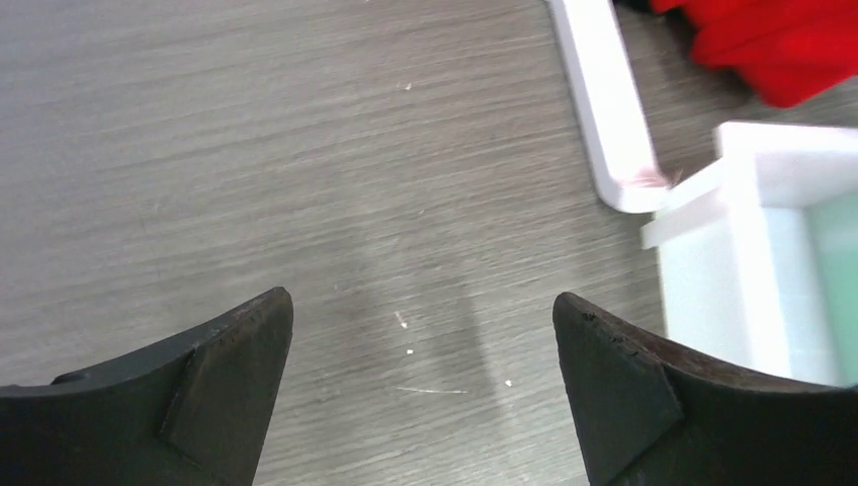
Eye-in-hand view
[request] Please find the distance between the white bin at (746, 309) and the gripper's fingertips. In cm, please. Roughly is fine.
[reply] 13 centimeters
